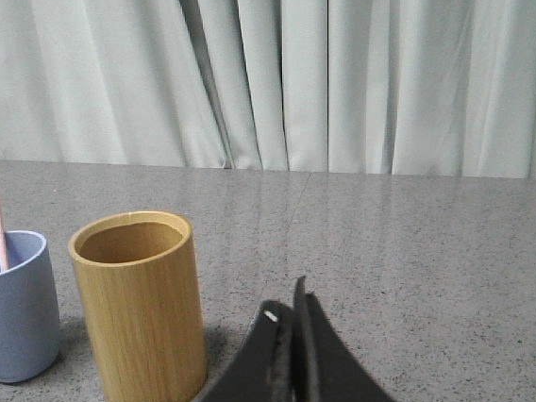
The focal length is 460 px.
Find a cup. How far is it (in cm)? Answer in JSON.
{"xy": [22, 324], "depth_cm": 35.6}
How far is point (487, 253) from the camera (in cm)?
54.0
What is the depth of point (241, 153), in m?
0.82
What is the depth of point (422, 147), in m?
0.77
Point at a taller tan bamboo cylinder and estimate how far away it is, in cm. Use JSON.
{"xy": [135, 267], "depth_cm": 29.0}
